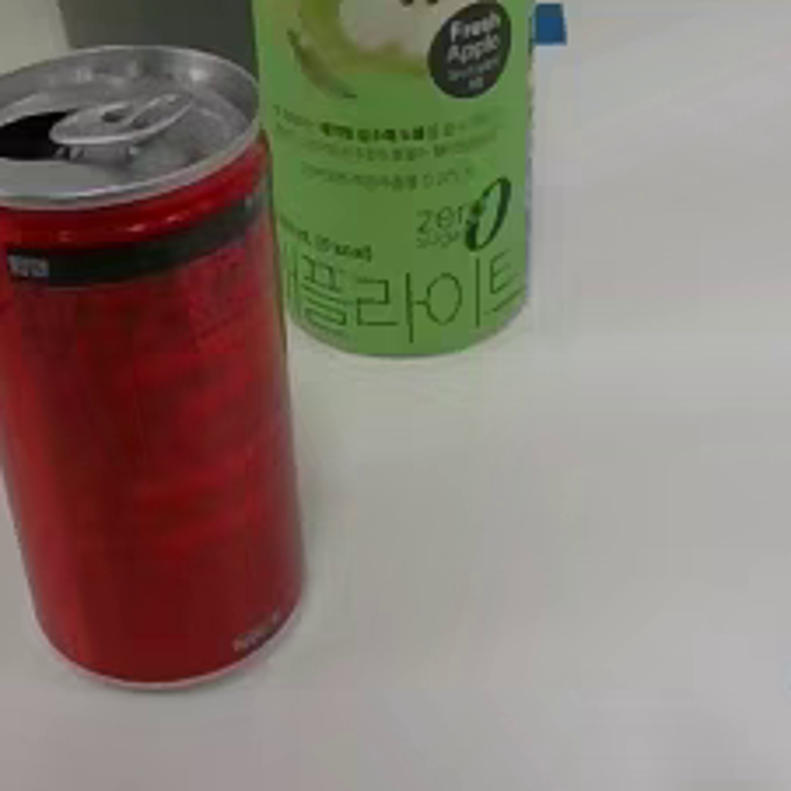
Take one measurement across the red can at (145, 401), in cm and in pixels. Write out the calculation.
Physical size ≈ 11.1 cm
Endpoints: (79, 55), (198, 677)
Size in pixels = √((198 − 79)² + (677 − 55)²) = 633 px
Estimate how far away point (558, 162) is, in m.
0.410
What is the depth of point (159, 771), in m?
0.234
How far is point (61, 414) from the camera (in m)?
0.212
